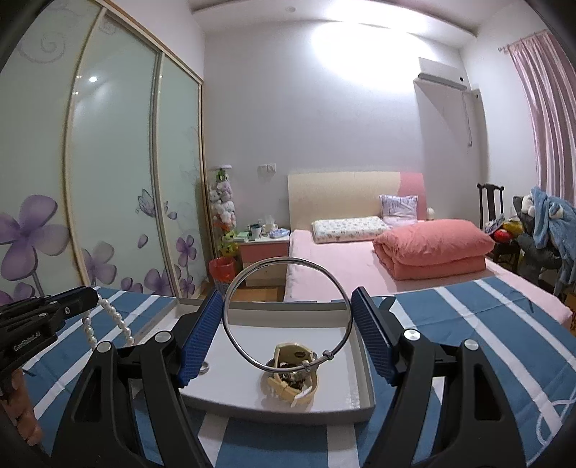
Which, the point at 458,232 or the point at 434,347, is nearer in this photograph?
the point at 434,347

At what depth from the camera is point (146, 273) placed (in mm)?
1252

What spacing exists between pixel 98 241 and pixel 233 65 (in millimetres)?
2259

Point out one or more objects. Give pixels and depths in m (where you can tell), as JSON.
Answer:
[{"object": "large silver bangle", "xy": [287, 317]}, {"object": "small ring", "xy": [204, 368]}, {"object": "tray", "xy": [356, 364], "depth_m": 0.239}]

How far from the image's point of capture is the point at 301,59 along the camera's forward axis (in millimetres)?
1886

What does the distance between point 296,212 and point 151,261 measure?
4.546ft

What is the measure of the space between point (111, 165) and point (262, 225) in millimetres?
1498

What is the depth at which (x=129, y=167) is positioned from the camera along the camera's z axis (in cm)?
109.5

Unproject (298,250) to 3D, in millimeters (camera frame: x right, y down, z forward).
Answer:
(85, 121, 1664)

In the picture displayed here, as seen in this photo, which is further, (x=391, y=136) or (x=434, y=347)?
(x=391, y=136)

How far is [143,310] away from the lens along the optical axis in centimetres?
38.5

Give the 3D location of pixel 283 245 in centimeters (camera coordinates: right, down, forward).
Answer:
(-3.2, 10.3, 195.1)

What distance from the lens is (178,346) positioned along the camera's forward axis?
0.069m

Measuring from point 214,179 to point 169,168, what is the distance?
60.8 centimetres

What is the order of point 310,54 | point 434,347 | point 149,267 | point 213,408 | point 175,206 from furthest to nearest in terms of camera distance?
point 310,54, point 175,206, point 149,267, point 213,408, point 434,347

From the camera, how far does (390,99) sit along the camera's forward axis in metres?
1.923

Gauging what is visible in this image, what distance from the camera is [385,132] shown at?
2.011 meters

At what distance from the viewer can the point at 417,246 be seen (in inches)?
39.53
